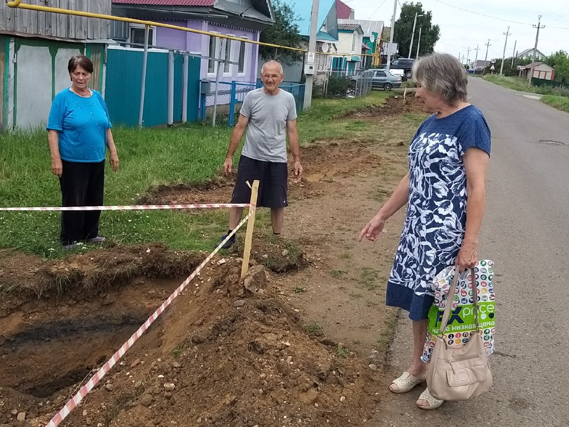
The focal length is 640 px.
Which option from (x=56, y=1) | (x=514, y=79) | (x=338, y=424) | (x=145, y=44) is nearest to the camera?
(x=338, y=424)

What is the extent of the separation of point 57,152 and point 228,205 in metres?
1.41

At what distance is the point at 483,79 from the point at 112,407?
78407 mm

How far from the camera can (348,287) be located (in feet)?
16.5

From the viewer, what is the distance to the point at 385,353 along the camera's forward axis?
158 inches

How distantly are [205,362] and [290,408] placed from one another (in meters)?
0.69

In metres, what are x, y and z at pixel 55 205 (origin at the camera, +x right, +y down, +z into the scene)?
(-2.33, -0.08, 6.48)

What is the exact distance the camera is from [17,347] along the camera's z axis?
4711 mm

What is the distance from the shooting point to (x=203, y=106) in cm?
1612

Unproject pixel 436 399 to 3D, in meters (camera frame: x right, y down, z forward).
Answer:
(0.79, 0.96, 3.37)

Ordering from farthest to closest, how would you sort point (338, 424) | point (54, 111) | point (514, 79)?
point (514, 79) > point (54, 111) > point (338, 424)

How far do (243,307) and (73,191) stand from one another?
2000 mm

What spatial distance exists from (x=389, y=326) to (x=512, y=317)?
3.25ft

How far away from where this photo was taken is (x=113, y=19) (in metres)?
10.6

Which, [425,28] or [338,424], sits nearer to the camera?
[338,424]

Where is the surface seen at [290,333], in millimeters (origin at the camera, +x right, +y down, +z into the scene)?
(35, 728, 3905)

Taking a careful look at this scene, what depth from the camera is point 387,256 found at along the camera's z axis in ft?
19.3

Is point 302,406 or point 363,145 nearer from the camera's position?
point 302,406

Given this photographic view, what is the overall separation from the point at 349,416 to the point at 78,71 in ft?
11.0

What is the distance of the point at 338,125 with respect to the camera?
56.6 feet

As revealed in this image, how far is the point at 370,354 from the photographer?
3.98 meters

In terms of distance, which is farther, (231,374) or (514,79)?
(514,79)

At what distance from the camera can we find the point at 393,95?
3503 centimetres
